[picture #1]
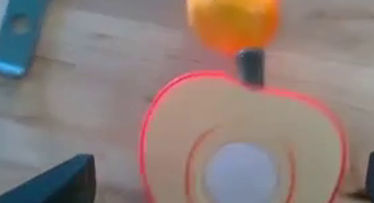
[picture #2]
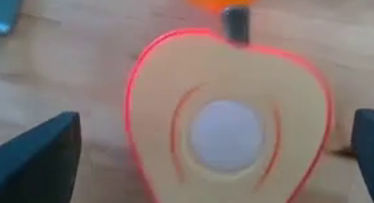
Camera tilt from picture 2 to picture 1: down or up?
Up
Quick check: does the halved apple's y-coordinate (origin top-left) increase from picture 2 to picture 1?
Yes
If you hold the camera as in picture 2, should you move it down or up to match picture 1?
Up
